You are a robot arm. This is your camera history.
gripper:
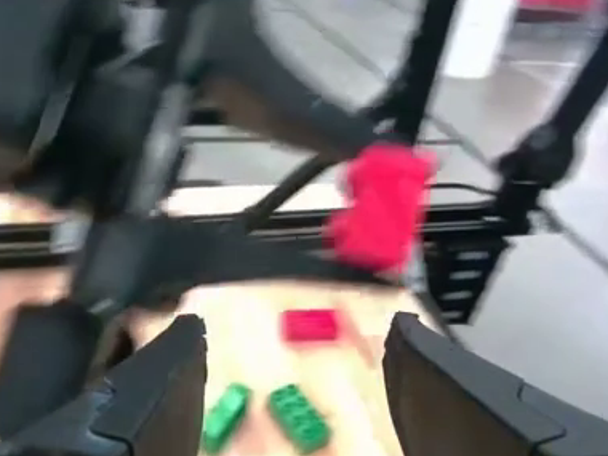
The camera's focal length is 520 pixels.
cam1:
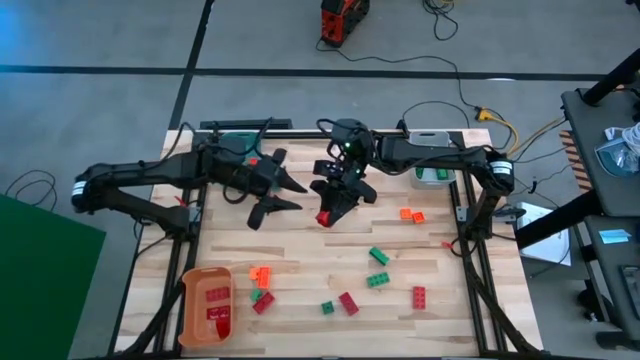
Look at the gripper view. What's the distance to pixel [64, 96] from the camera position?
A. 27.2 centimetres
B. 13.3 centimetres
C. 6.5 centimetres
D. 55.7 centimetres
B
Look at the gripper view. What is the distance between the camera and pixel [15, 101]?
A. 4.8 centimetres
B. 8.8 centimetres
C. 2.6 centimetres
B
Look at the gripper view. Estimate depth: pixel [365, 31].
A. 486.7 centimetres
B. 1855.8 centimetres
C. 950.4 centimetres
A
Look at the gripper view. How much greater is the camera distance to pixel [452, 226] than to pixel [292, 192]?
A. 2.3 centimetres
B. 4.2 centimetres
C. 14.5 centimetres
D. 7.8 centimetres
C
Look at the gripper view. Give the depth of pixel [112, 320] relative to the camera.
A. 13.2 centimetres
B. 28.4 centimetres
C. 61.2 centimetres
A
